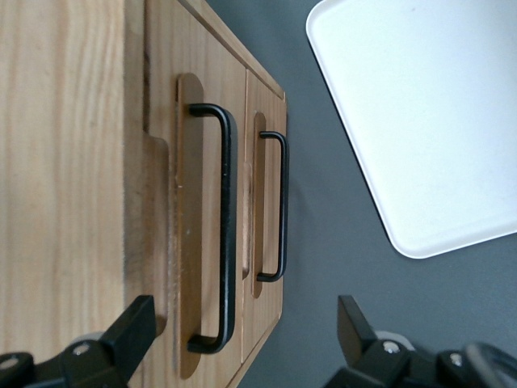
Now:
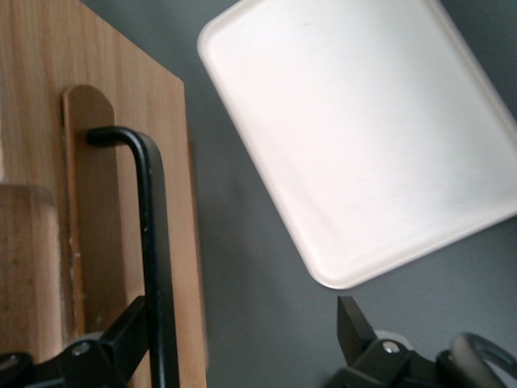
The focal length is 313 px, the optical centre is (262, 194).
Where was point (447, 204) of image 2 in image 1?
out of view
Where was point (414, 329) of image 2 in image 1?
[481, 302]
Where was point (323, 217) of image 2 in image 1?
[408, 193]
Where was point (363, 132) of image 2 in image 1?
[457, 118]
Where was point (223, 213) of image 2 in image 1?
[312, 180]
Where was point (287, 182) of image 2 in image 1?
[378, 158]
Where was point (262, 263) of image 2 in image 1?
[343, 229]
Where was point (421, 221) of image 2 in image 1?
[504, 206]
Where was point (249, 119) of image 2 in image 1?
[347, 96]
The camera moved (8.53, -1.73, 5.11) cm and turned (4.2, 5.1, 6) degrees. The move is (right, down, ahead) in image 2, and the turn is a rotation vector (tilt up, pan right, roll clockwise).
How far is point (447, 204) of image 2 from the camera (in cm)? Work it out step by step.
Match in image 1: out of view, so can't triangulate
Depth by eye ≈ 35.5 cm
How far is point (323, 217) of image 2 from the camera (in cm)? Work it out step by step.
Match in image 1: (408, 193)
Lens distortion: small
Corrected for the turn = (408, 193) rotated by (-4.2, -5.1, -6) degrees = (376, 202)
Parallax in x = 376 - 323 = 53 px
Pixels from centre = 376 - 262 = 114 px
Depth = (focal length × move right - pixels from centre × move ahead) / parallax = (313 × 8.53 - 114 × 5.11) / 53 = (2669.89 - 582.54) / 53 = 2087.35 / 53 = 39.4 cm
